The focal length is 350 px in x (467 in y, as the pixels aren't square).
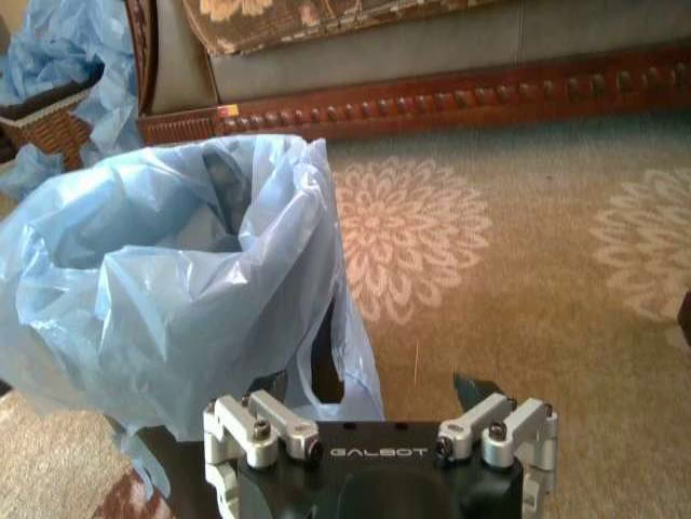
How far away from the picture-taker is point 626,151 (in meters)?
0.688

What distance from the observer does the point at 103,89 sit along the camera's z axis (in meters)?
1.069

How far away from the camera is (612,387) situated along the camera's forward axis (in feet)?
1.326

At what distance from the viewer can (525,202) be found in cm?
65.5

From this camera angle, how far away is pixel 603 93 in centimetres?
63.6

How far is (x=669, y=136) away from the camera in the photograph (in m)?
0.688

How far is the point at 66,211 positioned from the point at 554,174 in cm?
76.2

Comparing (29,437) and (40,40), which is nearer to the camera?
(29,437)

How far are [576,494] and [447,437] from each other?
315 millimetres

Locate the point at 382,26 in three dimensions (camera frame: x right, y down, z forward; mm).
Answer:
(66, -352, 688)

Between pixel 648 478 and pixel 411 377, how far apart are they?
24.9 cm

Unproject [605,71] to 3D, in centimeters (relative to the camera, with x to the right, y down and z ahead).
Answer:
(45.8, -25.9, 62.4)

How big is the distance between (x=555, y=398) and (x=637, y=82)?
1.619 ft

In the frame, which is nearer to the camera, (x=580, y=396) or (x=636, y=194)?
(x=580, y=396)

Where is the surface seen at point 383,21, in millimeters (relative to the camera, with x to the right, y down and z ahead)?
(62, -328, 628)

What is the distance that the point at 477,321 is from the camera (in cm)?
50.6

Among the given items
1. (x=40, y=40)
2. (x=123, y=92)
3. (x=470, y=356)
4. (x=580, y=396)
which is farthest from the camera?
(x=40, y=40)

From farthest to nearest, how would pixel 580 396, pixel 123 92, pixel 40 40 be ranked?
pixel 40 40
pixel 123 92
pixel 580 396

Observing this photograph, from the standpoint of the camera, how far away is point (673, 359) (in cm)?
41.0

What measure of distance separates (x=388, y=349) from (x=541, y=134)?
0.571 m

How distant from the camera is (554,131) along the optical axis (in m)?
0.793

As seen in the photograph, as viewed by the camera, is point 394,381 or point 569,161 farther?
point 569,161

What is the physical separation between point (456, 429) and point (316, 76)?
0.742m
